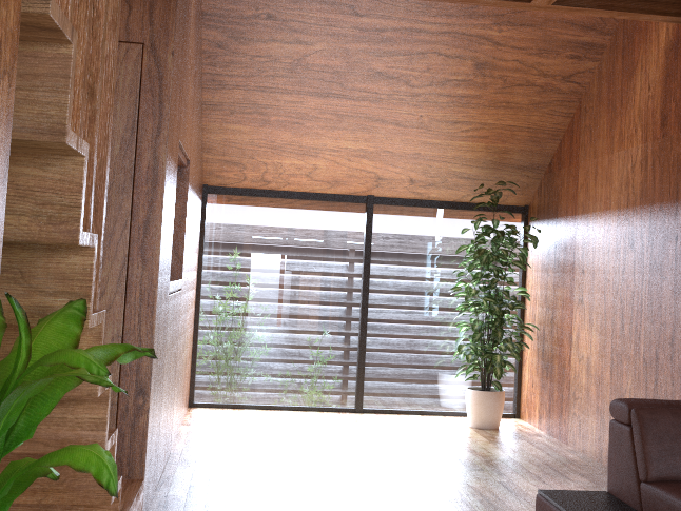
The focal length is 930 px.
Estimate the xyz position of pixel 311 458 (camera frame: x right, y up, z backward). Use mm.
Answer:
(-152, -1080, -5039)

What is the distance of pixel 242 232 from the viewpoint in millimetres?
6685

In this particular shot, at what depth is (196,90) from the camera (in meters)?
5.19

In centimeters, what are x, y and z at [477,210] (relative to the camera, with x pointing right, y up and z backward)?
(100, 33, -684)

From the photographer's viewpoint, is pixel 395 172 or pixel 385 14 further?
pixel 395 172

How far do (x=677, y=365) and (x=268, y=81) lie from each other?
290 cm

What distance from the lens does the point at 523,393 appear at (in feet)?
22.2

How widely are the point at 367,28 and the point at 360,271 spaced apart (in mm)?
2015

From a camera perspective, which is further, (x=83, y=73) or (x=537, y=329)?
(x=537, y=329)

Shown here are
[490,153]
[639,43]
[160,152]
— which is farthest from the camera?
[490,153]

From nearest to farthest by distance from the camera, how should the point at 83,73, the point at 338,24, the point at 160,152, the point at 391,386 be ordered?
1. the point at 83,73
2. the point at 160,152
3. the point at 338,24
4. the point at 391,386

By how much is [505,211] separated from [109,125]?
4.36 metres

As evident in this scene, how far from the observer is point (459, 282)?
21.4 feet

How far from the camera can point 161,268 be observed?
3751 millimetres

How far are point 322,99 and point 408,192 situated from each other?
1.18m

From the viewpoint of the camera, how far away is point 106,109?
7.80 feet

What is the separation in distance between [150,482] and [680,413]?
6.93 ft

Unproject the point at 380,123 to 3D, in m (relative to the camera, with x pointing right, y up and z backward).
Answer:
(0.26, 0.86, -6.06)

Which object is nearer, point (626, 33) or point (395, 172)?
point (626, 33)

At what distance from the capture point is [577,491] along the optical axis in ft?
12.2

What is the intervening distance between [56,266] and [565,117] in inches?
180

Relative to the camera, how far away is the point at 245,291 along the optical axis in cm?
668

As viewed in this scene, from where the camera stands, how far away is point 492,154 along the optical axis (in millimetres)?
6343
